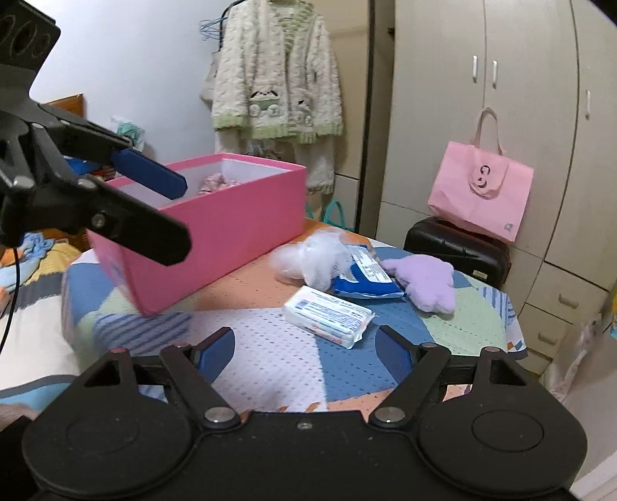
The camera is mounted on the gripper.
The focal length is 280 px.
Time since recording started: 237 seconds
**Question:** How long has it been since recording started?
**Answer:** It has been 237 seconds since recording started.

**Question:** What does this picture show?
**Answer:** A black gripper reaches over a patchwork-covered surface holding a pink box, a few small packs and a purple plush, in a room with pale cabinets.

**Question:** If you stretched a string from the cream cardigan at (276,77) straight to the purple plush at (426,281), how long would it be? (Unit: cm) Tell me briefly.
**Answer:** About 96.9 centimeters, straight-line.

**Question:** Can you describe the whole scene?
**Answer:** A pink box, a white pack, a blue pack, a crumpled clear plastic bag and a purple plush sit on a patchwork-patterned cover, with black gripper parts in the foreground. Behind them, a cream fluffy cardigan hangs on the left, and a pink bag rests on a black case in front of pale cabinets on the right.

**Question:** Of the cream cardigan at (276,77) and the blue pack at (364,283), which has the smaller depth? Tell me briefly.
**Answer:** The closer one is the blue pack.

**Question:** How far apart are the blue pack at (364,283) and the pink box at (216,227) in real space, point to point? (Unit: cm) Tell me briefly.
**Answer:** Around 17.6 centimeters, point to point.

